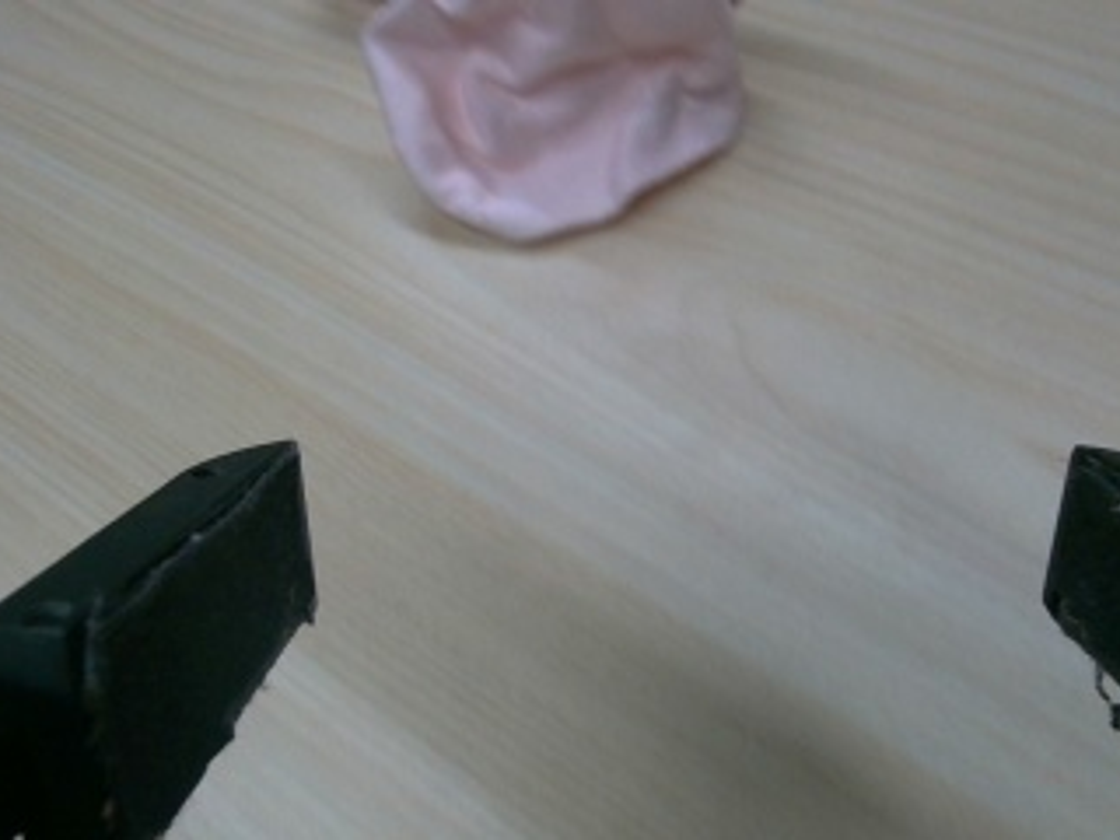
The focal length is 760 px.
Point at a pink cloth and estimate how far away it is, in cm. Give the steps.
Location: (512, 131)
Endpoints: (390, 120), (740, 120)
Apparent span = 740 - 390 = 350 px
True span ≈ 9.3 cm
Depth = focal length * true span / apparent span = 760 * 9.3 / 350 = 20.2 cm
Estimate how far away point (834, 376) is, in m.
0.169
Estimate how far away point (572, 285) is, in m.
0.186
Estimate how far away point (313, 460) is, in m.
0.170
